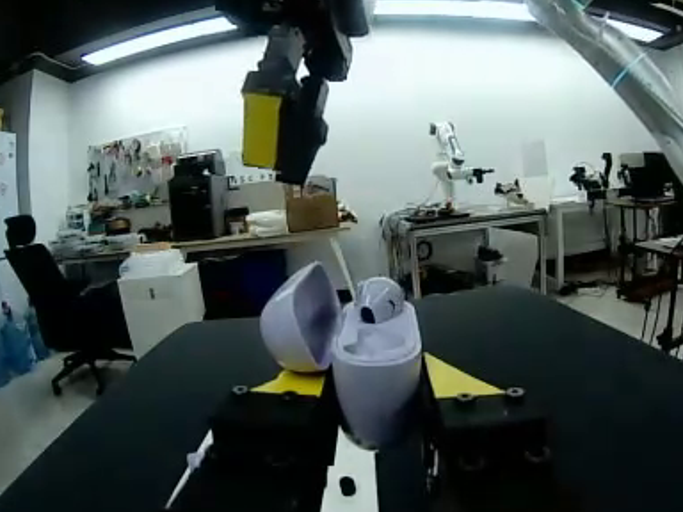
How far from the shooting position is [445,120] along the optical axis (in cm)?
297.0

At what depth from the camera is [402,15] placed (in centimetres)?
285.0

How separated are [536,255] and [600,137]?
1.675 meters

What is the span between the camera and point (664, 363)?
0.969 ft

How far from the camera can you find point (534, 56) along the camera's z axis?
288.7 cm

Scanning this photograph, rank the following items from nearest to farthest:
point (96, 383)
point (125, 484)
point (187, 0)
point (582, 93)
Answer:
point (125, 484)
point (96, 383)
point (187, 0)
point (582, 93)

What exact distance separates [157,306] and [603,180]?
3.387 meters

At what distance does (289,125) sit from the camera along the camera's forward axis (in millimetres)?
191

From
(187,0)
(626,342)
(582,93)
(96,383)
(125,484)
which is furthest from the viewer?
(582,93)

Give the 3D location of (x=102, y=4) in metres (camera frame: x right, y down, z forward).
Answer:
(-2.358, -2.228, 2.393)

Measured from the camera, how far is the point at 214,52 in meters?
2.944

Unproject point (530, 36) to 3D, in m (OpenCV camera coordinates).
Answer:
(1.821, -2.132, 2.866)

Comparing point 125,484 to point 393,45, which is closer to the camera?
point 125,484

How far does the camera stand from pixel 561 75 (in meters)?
2.894

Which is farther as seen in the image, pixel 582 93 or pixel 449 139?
pixel 582 93

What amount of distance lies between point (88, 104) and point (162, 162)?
49.02 inches

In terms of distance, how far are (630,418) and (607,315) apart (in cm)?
246.3

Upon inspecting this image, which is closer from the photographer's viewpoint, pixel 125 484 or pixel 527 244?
pixel 125 484

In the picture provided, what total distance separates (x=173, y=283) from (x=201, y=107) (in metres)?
1.774

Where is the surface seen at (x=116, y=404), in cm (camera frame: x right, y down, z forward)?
(-28.6, 19.2, 38.6)

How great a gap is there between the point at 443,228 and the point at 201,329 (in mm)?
1818

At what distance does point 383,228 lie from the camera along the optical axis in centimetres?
304.6

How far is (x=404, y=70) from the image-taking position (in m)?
2.941
